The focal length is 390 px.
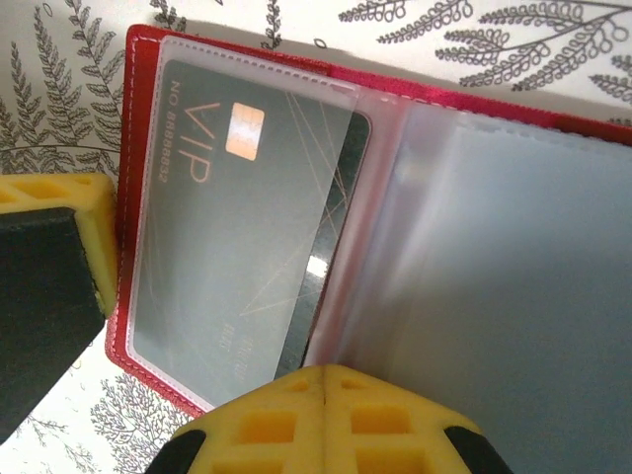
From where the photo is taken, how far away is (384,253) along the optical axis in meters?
0.08

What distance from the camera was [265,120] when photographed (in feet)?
0.28

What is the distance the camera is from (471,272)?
76 mm

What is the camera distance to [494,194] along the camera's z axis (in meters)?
0.07

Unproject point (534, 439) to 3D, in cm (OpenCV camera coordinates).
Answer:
(4.4, 4.1, 7.8)

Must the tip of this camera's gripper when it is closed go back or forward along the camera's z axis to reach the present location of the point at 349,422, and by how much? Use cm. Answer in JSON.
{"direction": "back", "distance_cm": 2.7}

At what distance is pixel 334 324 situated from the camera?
0.09 m

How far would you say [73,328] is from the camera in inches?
3.72

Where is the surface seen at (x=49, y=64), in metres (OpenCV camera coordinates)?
(-0.088, -0.056, 0.124)

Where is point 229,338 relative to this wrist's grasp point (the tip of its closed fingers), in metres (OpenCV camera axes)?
(-0.025, -0.008, 0.010)

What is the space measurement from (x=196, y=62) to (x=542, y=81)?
0.07m

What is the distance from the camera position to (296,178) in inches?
3.37

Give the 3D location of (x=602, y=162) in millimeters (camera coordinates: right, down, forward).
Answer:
(48, -12, 64)

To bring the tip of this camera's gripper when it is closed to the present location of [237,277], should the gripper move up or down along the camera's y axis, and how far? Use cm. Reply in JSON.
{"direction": "up", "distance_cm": 2.5}

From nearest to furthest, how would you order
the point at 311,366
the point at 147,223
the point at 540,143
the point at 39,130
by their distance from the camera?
the point at 540,143
the point at 311,366
the point at 147,223
the point at 39,130

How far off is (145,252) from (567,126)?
106 millimetres

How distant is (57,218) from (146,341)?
2.07 inches

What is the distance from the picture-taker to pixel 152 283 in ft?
0.37

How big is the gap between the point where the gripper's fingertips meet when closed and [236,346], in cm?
2.6

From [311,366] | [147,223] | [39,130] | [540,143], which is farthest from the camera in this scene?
[39,130]

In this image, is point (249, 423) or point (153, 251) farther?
point (153, 251)

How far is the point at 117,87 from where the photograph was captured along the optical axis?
11.3 cm

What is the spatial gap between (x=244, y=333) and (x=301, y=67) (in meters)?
0.07

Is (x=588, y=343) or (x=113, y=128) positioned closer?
(x=588, y=343)

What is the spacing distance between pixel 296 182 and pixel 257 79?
0.02 m

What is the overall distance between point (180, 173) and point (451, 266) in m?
0.07

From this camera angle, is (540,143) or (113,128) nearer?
(540,143)
